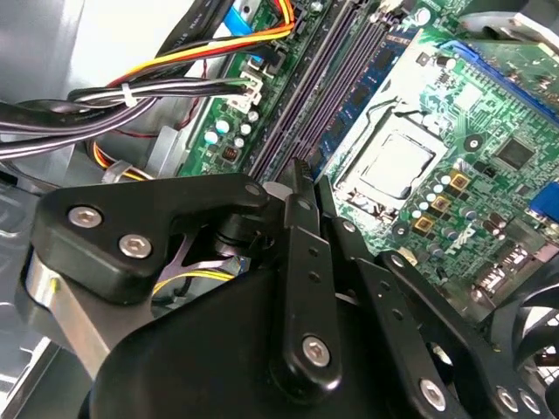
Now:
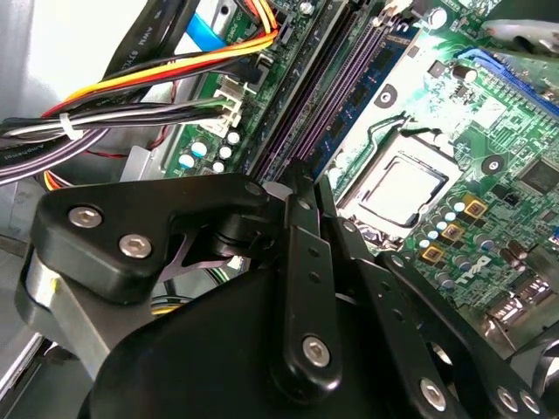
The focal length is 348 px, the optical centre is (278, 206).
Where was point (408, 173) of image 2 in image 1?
[401, 149]
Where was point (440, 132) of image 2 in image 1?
[428, 113]
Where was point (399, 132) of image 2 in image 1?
[393, 113]
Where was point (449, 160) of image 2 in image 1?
[436, 138]
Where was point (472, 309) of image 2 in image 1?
[460, 279]
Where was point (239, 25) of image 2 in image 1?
[260, 21]
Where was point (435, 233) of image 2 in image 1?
[425, 204]
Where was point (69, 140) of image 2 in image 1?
[125, 108]
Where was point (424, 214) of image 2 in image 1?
[416, 187]
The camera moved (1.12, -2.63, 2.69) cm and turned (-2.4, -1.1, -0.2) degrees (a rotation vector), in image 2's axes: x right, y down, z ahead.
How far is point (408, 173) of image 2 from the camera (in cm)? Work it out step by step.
Match in image 1: (401, 149)
Lens distortion: small
Corrected for the turn = (401, 149) rotated by (2.4, 1.1, 0.2) degrees = (410, 134)
Shift in y = 134 - 173 = -39 px
Pixels from centre = 134 - 206 = -72 px
Depth = (focal length × move down - pixels from centre × move ahead) / shift = (348 × (-2.63) - (-72) × 2.69) / (-39) = (-915.24 - (-193.68)) / (-39) = -721.56 / (-39) = 18.5 cm
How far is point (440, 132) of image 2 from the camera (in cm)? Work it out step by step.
Match in image 1: (428, 113)
Lens distortion: small
Corrected for the turn = (428, 113) rotated by (2.4, 1.1, 0.2) degrees = (438, 97)
Shift in y = 97 - 132 = -35 px
Pixels from centre = 97 - 206 = -109 px
Depth = (focal length × move down - pixels from centre × move ahead) / shift = (348 × (-2.63) - (-109) × 2.69) / (-35) = (-915.24 - (-293.21)) / (-35) = -622.03 / (-35) = 17.8 cm
